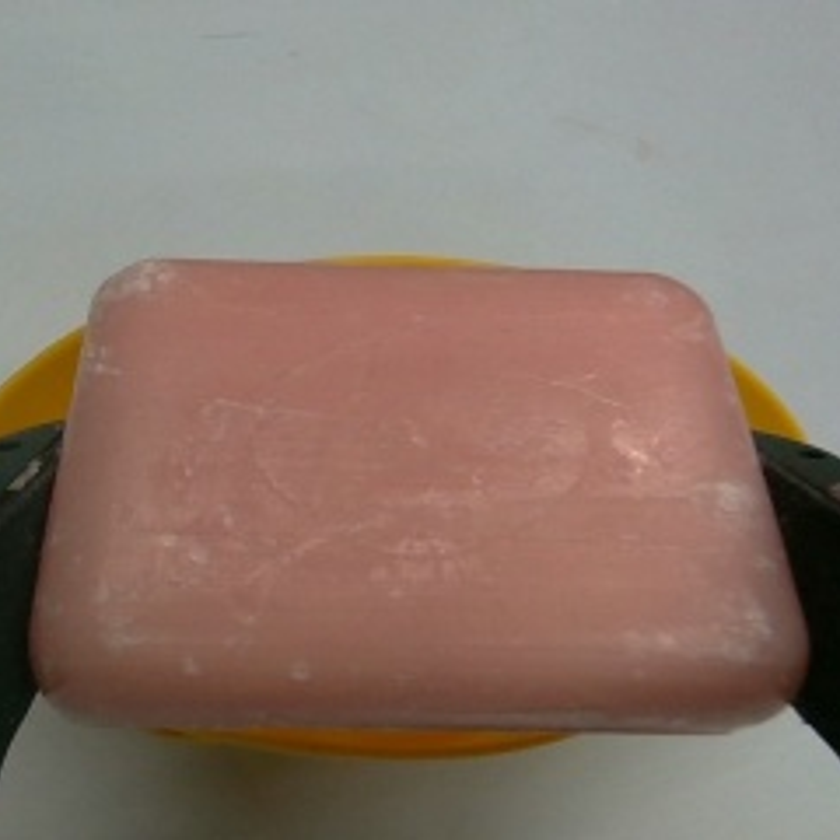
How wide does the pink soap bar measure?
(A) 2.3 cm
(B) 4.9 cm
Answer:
(B) 4.9 cm
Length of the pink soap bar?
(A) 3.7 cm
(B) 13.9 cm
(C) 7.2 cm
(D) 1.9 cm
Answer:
(C) 7.2 cm
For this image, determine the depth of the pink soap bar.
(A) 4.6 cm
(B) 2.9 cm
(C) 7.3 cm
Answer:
(C) 7.3 cm
